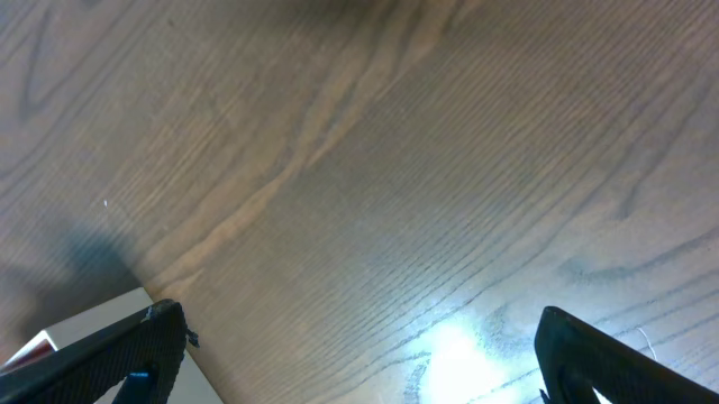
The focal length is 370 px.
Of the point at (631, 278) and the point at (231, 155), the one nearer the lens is the point at (631, 278).
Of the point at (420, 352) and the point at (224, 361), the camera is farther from the point at (224, 361).
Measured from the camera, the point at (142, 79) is 12.9 inches away.
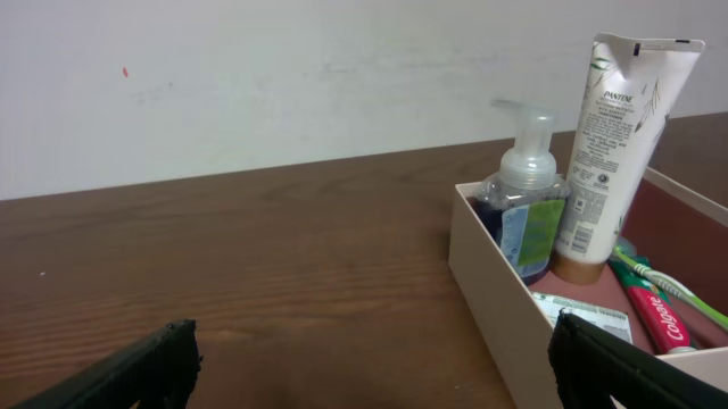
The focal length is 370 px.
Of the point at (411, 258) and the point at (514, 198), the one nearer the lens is the point at (514, 198).
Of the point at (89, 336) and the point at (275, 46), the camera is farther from the point at (275, 46).
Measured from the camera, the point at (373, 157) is 24.8 inches away.
